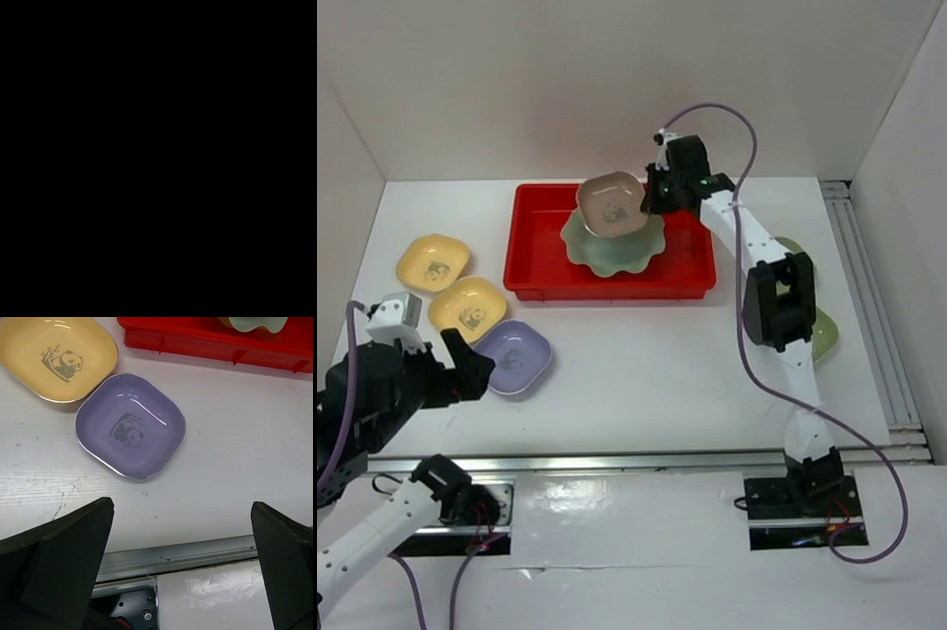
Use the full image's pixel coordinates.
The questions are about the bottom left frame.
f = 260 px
Operator: For the next grasp on the lavender plate at pixel (130, 424), shift left or shift right?
Robot: Should be left.
Operator: Estimate the camera's range to the lavender plate at pixel (130, 424). (Unit: centimetres)
Robot: It's 40.7 centimetres away.
